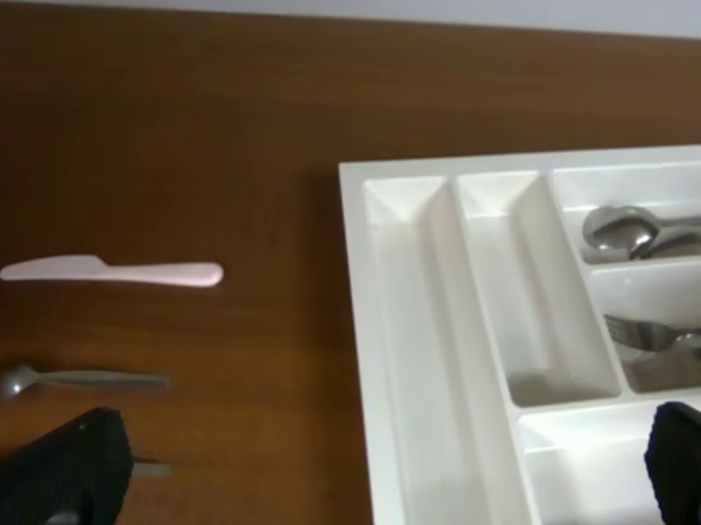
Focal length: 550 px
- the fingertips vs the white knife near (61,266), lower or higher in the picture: lower
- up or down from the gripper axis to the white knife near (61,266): down
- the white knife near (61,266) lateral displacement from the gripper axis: left by 0.267 meters
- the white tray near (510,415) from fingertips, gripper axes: right by 0.075 meters, down by 0.181 meters, forward by 0.193 meters
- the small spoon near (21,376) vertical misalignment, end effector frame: down by 0.185 meters
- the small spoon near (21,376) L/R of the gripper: left
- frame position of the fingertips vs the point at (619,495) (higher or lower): higher
